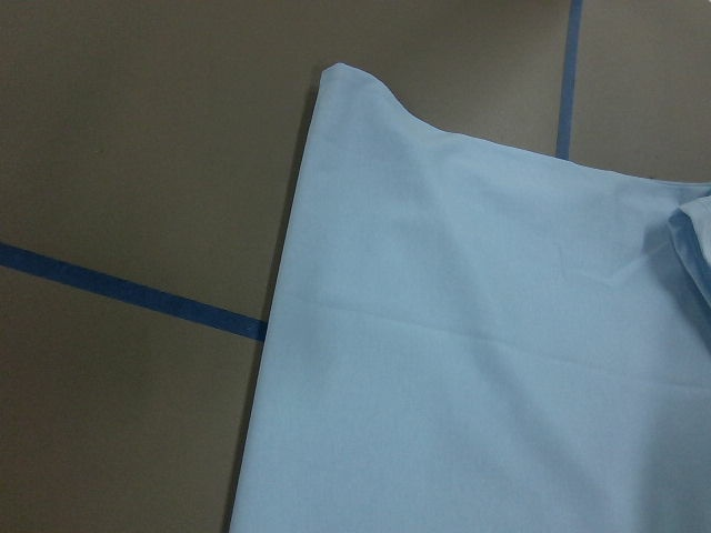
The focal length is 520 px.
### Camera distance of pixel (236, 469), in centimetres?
23.1 cm

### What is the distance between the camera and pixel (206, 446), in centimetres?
23.0 cm

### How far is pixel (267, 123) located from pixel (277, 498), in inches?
7.7 in

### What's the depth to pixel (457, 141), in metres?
0.323 m

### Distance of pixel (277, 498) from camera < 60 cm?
yes

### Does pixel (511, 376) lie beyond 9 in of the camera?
yes

